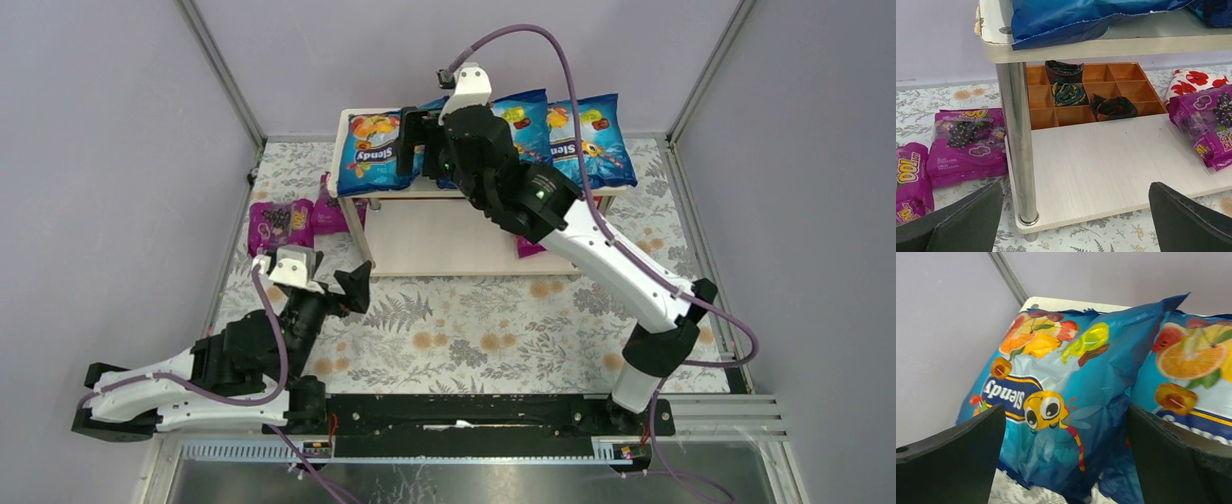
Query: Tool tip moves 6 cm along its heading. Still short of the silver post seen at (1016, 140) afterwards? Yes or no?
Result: Yes.
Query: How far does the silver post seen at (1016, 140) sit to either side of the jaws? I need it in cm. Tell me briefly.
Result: Approximately 6.3 cm to the left.
